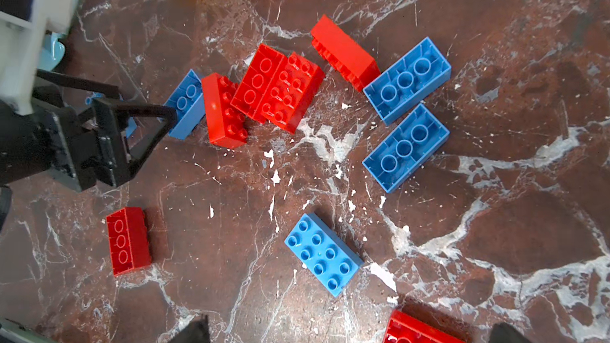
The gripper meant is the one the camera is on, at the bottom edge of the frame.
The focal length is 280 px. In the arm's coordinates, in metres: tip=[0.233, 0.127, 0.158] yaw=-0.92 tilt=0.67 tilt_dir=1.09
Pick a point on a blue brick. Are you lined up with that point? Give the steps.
Blue brick: at (418, 73)
Where the gripper would land if it went straight down: (404, 262)
Offset right in the picture ≈ 0.017 m
Offset up in the picture ≈ 0.141 m
Picture right, in the arm's axes = (cos(yaw), sin(yaw)) = (cos(-0.92), sin(-0.92)) = (0.606, -0.796)
Picture up, in the arm's axes = (-sin(yaw), cos(yaw)) = (0.796, 0.606)
Move = offset right × picture right + offset up × picture up = 0.017 × (0.606, -0.796) + 0.141 × (0.796, 0.606) = (0.123, 0.072) m
New position = tip + move = (0.233, 0.127) + (0.123, 0.072) = (0.356, 0.199) m
Length of the move = √(0.123² + 0.072²) = 0.143 m
Lined up (within 0.02 m)? 0.143 ≥ 0.02, so no
